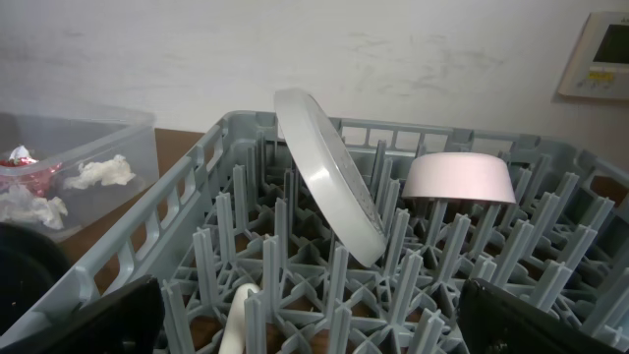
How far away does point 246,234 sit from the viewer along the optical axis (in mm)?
362

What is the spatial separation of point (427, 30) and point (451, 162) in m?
0.30

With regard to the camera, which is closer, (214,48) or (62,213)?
(62,213)

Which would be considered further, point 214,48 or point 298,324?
point 214,48

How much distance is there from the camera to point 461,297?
96mm

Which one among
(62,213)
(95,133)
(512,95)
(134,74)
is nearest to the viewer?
(62,213)

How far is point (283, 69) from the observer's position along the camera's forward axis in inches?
22.74

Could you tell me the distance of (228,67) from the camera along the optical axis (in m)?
0.59

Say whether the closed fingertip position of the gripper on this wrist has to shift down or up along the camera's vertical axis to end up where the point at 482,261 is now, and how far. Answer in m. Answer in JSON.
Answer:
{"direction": "down", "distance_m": 0.026}

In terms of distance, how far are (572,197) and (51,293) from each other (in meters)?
0.56

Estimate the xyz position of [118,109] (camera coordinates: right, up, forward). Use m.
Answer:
(-0.279, 0.097, 0.457)

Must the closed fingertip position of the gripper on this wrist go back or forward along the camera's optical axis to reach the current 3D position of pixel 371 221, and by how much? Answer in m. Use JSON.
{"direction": "forward", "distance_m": 0.153}

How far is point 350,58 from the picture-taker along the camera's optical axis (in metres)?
0.56

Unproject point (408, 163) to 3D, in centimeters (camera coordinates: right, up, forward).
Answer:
(14.5, 1.9, 48.0)

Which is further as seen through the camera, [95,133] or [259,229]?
[95,133]

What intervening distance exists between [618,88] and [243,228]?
2.150ft

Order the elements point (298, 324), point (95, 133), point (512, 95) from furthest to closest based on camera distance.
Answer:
1. point (512, 95)
2. point (95, 133)
3. point (298, 324)

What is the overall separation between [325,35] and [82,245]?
0.47 meters

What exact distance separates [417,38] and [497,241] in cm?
34.7

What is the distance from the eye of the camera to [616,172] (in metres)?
0.37

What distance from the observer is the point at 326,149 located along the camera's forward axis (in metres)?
0.23

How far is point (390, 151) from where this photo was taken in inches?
19.18

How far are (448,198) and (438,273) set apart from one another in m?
0.07

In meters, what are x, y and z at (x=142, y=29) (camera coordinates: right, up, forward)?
(-0.308, 0.268, 0.573)

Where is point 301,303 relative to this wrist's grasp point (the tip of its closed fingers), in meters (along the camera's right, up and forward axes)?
(-0.009, -0.079, 0.192)

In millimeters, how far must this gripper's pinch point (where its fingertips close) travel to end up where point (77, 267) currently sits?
170

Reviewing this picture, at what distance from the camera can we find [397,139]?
521 mm
